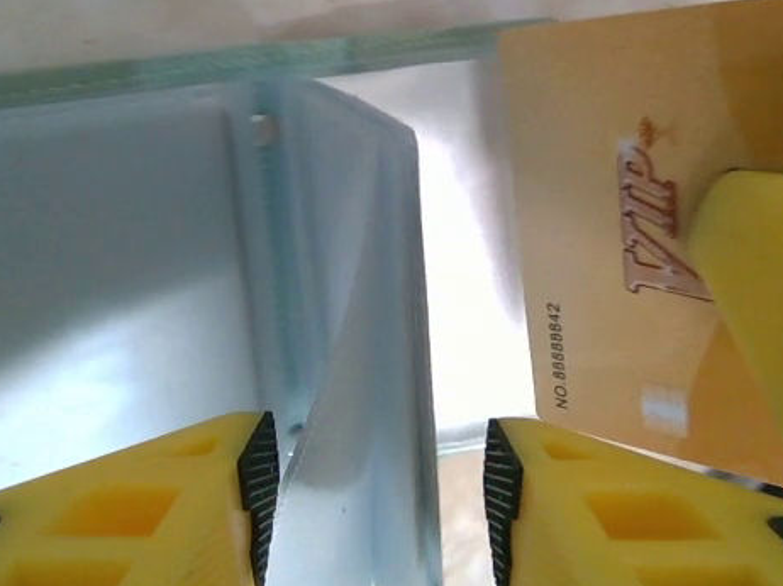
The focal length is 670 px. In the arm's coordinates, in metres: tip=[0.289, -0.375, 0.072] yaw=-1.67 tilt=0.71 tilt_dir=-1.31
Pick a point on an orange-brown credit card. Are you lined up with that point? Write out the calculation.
Orange-brown credit card: at (643, 182)
Going straight down, the gripper lands at: (330, 409)
Gap right in the picture ≈ 0.057 m
Gap up in the picture ≈ 0.032 m
Picture right, in the arm's axes = (cos(yaw), sin(yaw)) = (cos(-1.67), sin(-1.67)) = (-0.099, -0.995)
Picture up, in the arm's axes = (-sin(yaw), cos(yaw)) = (0.995, -0.099)
Move = gap right × picture right + gap up × picture up = 0.057 × (-0.099, -0.995) + 0.032 × (0.995, -0.099) = (0.026, -0.060) m
Goal = tip + move = (0.289, -0.375) + (0.026, -0.060) = (0.315, -0.435) m
Length of the move = √(0.026² + (-0.060)²) = 0.065 m
Lined up (within 0.02 m)? 0.065 ≥ 0.02, so no
